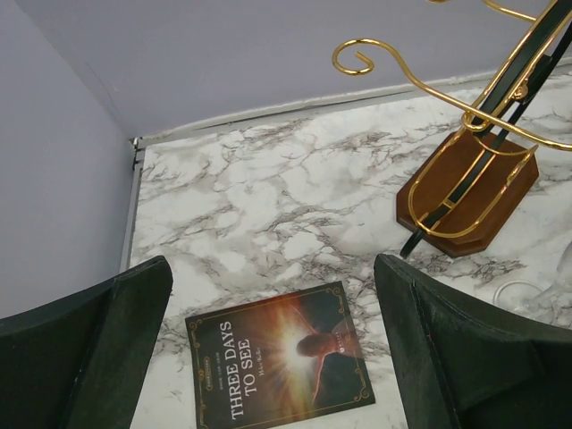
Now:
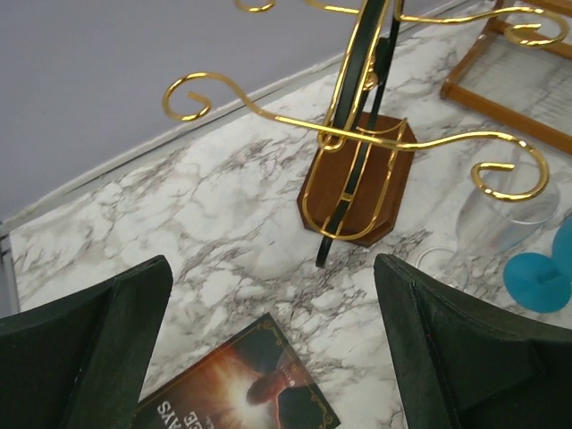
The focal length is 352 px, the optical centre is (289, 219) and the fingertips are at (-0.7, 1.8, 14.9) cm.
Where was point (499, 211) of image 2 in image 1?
out of view
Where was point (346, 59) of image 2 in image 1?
[510, 56]
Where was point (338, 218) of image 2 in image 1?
[435, 217]
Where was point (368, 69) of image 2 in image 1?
[525, 77]
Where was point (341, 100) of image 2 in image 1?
[492, 93]
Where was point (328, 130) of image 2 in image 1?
[474, 111]
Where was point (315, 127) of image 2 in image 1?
[464, 105]
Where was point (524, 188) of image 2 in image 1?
out of view
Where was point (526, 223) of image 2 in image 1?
out of view
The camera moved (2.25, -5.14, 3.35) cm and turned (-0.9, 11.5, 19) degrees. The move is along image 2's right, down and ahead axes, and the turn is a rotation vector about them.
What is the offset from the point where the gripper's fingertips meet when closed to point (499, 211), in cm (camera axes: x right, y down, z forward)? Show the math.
Same point in image 1: out of view, so can't triangulate
Depth by eye ~ 25.4 cm
Right of the camera = (x - centre x) * depth / focal length = (499 - 289) * 25.4 / 352 = 15.2 cm
Down from the camera = (y - centre y) * depth / focal length = (211 - 219) * 25.4 / 352 = -0.6 cm
Offset = (right, down, depth) - fingertips = (15.2, -0.6, 25.4) - (-0.7, 1.8, 14.9) = (15.9, -2.4, 10.5) cm
Is that point where the fingertips would close? no
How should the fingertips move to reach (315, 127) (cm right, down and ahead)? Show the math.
Same point in image 1: (464, 105)
Lens distortion: small
Corrected for the turn = (464, 105) rotated by (0.9, -11.5, -19) degrees = (341, 70)
Disparity in y = 70 - 127 = -57 px
Pixels from centre = 70 - 219 = -149 px
Depth = (focal length * move down - pixels from centre * move ahead) / disparity = (352 * (-5.14) - (-149) * 3.35) / (-57) = (-1809.28 - (-499.15)) / (-57) = -1310.13 / (-57) = 23.0 cm
Right of the camera = (x - centre x) * depth / focal length = (315 - 289) * 23.0 / 352 = 1.7 cm
Down from the camera = (y - centre y) * depth / focal length = (127 - 219) * 23.0 / 352 = -6.0 cm
Offset = (right, down, depth) - fingertips = (1.7, -6.0, 23.0) - (-0.7, 1.8, 14.9) = (2.4, -7.8, 8.1) cm
Is that point where the fingertips would close? no
